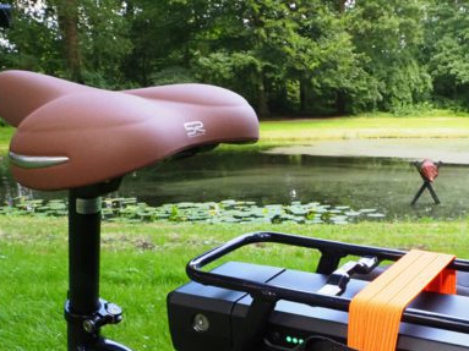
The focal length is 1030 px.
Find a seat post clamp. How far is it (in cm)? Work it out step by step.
Location: (96, 317)
Opposite edges: (66, 319), (121, 313)
Span in the image = √((121 − 66)² + (319 − 313)²) = 55 px
True span ≈ 5.2 cm
Depth = focal length × true span / span in the image = 1030 × 5.2 / 55 = 97.4 cm
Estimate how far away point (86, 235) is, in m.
0.92
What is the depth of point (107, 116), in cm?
79.1
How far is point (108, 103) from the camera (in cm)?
80.2
